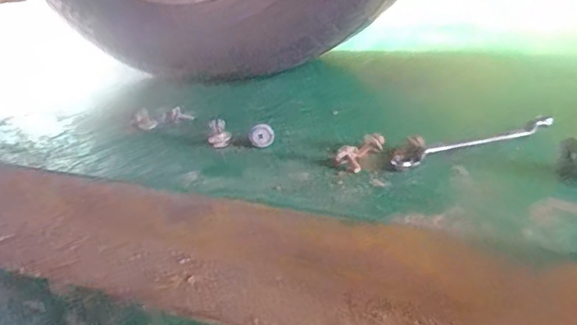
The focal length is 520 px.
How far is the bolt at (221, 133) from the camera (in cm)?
45.4
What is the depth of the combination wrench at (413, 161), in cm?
39.2
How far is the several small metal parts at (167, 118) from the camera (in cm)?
52.7
